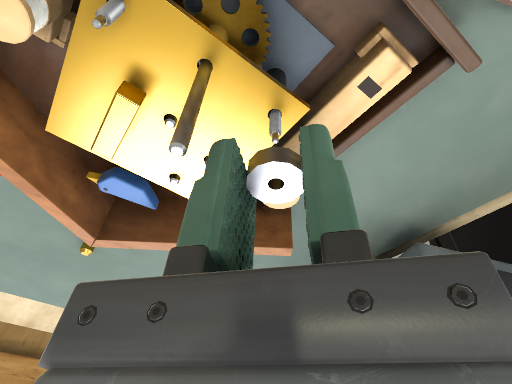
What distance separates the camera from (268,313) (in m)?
0.062

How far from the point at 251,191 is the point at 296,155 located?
0.079ft

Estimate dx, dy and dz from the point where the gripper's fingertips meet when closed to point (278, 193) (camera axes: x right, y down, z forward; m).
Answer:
(0.001, 0.011, -0.001)

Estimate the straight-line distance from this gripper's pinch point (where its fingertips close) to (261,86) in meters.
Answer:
0.045

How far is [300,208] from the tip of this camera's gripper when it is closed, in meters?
0.173

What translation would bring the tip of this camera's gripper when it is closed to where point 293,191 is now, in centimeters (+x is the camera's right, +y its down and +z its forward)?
(0.7, 1.0, -0.2)

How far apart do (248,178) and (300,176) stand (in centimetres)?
2.1

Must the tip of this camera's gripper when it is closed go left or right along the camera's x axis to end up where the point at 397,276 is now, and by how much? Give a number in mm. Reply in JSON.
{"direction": "right", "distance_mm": 20}

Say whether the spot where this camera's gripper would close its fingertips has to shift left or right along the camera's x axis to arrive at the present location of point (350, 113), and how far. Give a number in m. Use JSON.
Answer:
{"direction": "right", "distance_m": 0.048}

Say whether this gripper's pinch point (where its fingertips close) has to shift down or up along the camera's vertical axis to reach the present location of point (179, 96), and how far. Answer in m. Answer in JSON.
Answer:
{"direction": "up", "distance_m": 0.038}

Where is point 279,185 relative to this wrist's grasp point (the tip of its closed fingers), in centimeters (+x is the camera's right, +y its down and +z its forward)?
(0.2, 0.8, -0.2)

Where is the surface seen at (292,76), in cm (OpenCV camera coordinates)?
(2.2, -7.1, 18.7)

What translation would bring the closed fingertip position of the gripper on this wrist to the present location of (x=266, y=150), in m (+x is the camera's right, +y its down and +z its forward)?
(-0.004, -0.006, -0.008)

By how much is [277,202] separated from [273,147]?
1.00 inches

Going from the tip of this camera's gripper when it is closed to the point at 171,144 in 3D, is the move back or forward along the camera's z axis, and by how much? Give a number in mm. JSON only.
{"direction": "back", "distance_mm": 31}

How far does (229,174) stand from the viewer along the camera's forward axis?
105 millimetres

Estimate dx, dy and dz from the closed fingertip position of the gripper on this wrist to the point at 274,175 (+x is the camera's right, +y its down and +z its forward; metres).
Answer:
(-0.001, 0.004, -0.009)

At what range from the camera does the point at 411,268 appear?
0.201 ft

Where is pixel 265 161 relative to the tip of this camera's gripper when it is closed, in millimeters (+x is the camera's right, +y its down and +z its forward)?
(-5, -1, -12)

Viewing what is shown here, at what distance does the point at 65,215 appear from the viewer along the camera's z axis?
0.223m
